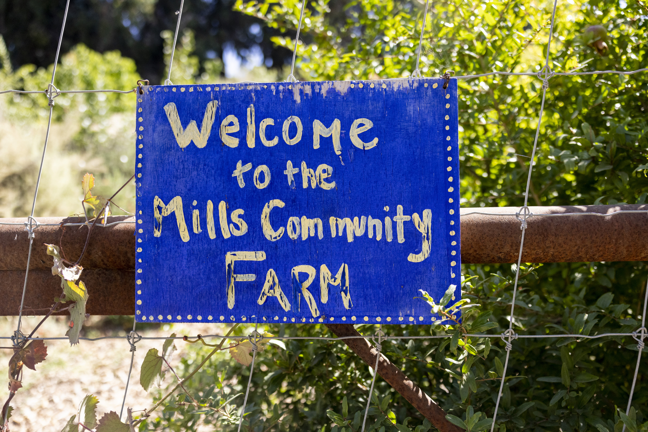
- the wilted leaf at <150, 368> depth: 77.6 centimetres
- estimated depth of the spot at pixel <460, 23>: 107.3 centimetres
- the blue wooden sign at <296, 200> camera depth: 74.8 centimetres
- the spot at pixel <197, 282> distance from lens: 75.5 centimetres
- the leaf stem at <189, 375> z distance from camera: 83.4 centimetres
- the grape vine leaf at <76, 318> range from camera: 74.1 centimetres
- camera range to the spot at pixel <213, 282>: 75.4 centimetres
